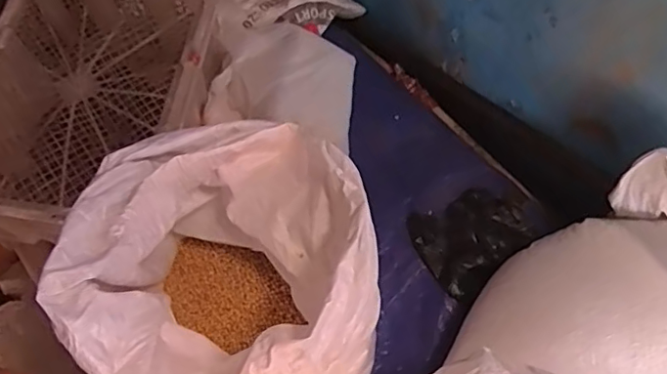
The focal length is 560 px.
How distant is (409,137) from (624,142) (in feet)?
1.148

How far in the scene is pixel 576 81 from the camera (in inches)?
35.09

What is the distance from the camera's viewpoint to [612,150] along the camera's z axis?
0.896m

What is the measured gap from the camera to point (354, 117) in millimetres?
1055

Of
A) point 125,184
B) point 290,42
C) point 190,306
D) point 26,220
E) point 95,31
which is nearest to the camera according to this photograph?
point 125,184

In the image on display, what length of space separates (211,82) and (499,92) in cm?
52.7

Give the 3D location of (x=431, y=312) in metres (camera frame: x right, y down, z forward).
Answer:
(0.157, 0.202, 0.890)

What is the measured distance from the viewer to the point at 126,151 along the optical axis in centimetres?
69.6

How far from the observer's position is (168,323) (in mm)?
689

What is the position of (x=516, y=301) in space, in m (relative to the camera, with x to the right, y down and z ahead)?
(0.254, 0.159, 0.776)

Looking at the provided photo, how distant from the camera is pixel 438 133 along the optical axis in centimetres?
104.8

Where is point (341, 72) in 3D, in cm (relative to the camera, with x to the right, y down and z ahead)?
(1.5, -21.4, 107.6)

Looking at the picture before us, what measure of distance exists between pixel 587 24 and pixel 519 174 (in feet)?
1.079

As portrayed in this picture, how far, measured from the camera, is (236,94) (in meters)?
1.022

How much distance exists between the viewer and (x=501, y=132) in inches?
43.53

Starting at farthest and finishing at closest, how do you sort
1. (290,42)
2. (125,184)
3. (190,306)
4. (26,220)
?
(290,42) → (190,306) → (26,220) → (125,184)

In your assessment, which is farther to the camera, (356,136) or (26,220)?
(356,136)

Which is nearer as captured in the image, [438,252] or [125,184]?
[125,184]

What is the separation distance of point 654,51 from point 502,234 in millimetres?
340

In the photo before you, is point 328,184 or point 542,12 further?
point 542,12

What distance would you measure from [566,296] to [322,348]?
14.39 inches

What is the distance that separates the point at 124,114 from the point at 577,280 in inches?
27.41

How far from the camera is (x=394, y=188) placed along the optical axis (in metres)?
1.011
